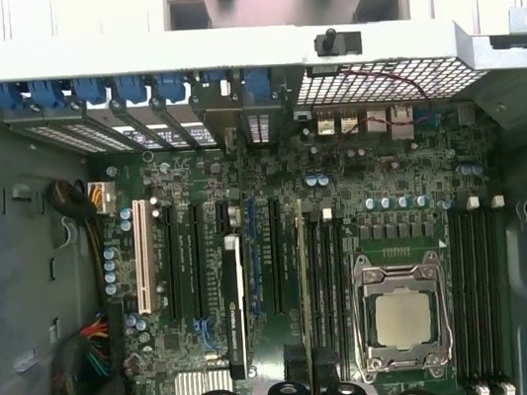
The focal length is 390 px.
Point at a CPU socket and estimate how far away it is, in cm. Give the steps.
Pixel: (402, 333)
Opposite edges: (398, 266), (405, 369)
Size in pixels = √((405 − 398)² + (369 − 266)²) = 103 px
Real size ≈ 8.2 cm
Distance = focal length × real size ÷ size in pixels = 390 × 8.2 ÷ 103 = 31.0 cm
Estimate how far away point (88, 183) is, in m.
0.283
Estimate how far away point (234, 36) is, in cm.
16.0
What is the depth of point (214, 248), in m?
0.307
